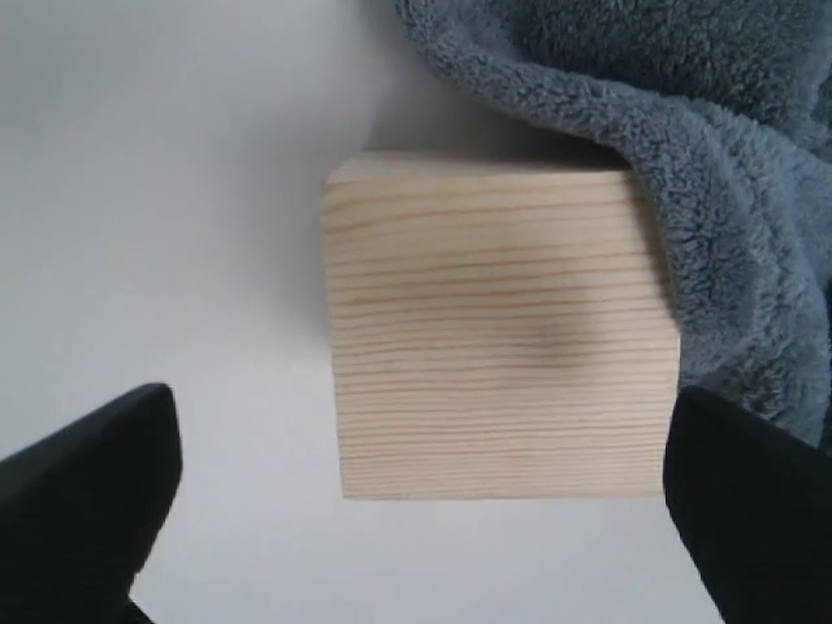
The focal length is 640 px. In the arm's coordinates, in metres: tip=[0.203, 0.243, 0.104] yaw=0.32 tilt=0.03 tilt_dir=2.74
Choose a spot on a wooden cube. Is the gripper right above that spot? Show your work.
Wooden cube: at (501, 342)
Where the gripper would land: (423, 384)
Gap right in the image ≈ 0.017 m
Gap up in the image ≈ 0.011 m
Image right, in the arm's axes = (cos(yaw), sin(yaw)) = (cos(0.32), sin(0.32)) = (0.949, 0.315)
Image up, in the arm's axes = (-sin(yaw), cos(yaw)) = (-0.315, 0.949)
Move = gap right × image right + gap up × image up = 0.017 × (0.949, 0.315) + 0.011 × (-0.315, 0.949) = (0.013, 0.016) m
New position = tip + move = (0.203, 0.243) + (0.013, 0.016) = (0.216, 0.259) m
Length of the move = √(0.013² + 0.016²) = 0.021 m
Lined up (within 0.02 m)? 0.021 ≥ 0.02, so no
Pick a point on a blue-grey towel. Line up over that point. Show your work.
Blue-grey towel: at (675, 104)
Where the gripper would land: (423, 384)
Gap right in the image ≈ 0.052 m
Gap up in the image ≈ 0.064 m
Image right, in the arm's axes = (cos(yaw), sin(yaw)) = (cos(0.32), sin(0.32)) = (0.949, 0.315)
Image up, in the arm's axes = (-sin(yaw), cos(yaw)) = (-0.315, 0.949)
Move = gap right × image right + gap up × image up = 0.052 × (0.949, 0.315) + 0.064 × (-0.315, 0.949) = (0.029, 0.077) m
New position = tip + move = (0.203, 0.243) + (0.029, 0.077) = (0.232, 0.320) m
Length of the move = √(0.029² + 0.077²) = 0.082 m
Lined up before the move (within 0.02 m)? 0.082 ≥ 0.02, so no
